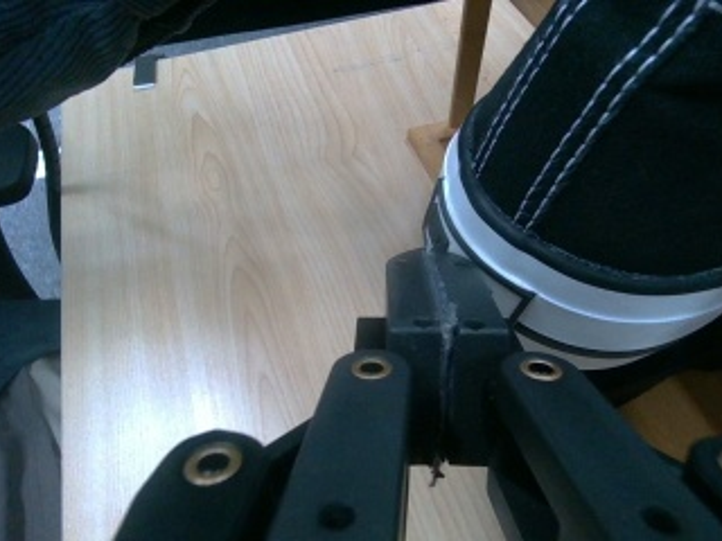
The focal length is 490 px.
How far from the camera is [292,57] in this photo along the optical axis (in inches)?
19.82

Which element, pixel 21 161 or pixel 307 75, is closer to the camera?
pixel 21 161

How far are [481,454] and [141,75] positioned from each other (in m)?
0.528

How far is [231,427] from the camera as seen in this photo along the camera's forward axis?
0.306 metres

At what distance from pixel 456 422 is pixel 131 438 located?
11.17 inches

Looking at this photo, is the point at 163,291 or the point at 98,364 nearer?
the point at 98,364

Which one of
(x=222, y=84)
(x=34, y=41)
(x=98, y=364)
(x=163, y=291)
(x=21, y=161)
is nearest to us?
(x=34, y=41)

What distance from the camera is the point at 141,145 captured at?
0.442 m

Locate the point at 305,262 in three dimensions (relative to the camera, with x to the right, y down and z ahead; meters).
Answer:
(-0.041, -0.006, 0.369)

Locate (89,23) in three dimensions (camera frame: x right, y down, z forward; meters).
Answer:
(-0.121, -0.110, 0.221)

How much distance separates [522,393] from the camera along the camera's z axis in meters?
0.068

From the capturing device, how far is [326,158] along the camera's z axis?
0.425 metres

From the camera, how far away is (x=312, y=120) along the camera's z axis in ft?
1.484

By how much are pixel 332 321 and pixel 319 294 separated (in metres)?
0.024

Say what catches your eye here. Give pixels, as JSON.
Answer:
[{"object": "black sneaker", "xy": [666, 145]}]

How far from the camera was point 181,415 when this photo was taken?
1.021 feet

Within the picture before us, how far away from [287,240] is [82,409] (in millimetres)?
177

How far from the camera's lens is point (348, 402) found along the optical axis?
2.65 inches
